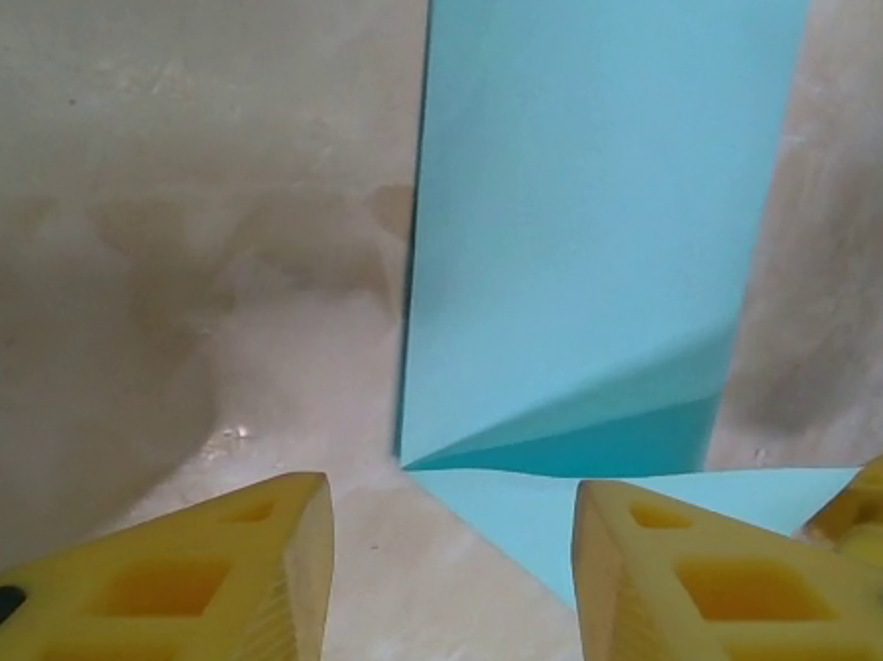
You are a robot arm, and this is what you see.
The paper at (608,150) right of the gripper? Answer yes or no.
Yes
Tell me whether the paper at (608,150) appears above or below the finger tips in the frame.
The paper at (608,150) appears above the finger tips in the frame.
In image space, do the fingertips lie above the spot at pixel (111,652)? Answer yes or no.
Yes.
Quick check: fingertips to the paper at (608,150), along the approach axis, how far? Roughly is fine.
0.06 meters in the pointing direction.
